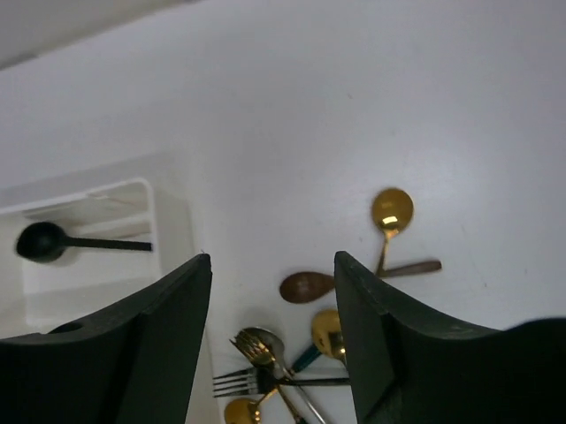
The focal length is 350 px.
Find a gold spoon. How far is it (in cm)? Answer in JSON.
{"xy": [327, 330], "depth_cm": 35.0}
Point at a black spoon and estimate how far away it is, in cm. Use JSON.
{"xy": [42, 243], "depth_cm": 38.8}
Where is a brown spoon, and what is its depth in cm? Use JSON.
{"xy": [302, 287], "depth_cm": 35.3}
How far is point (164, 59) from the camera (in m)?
0.432
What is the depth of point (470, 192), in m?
0.345
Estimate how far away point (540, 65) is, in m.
0.342
